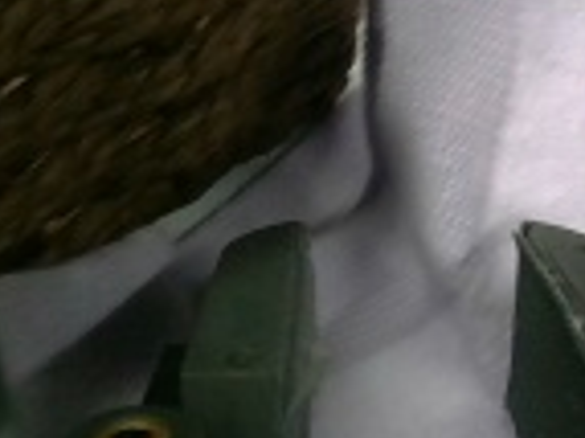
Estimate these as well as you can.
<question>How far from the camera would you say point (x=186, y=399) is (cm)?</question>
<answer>7.2 centimeters.</answer>
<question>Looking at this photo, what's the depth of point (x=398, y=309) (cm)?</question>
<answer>10.0 centimeters.</answer>
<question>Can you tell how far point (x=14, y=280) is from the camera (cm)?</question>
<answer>10.0 centimeters.</answer>
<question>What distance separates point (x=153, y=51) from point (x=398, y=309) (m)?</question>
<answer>0.040 meters.</answer>
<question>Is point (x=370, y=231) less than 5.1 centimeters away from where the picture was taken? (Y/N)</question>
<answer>N.</answer>
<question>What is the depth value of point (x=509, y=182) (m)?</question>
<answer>0.103 meters.</answer>
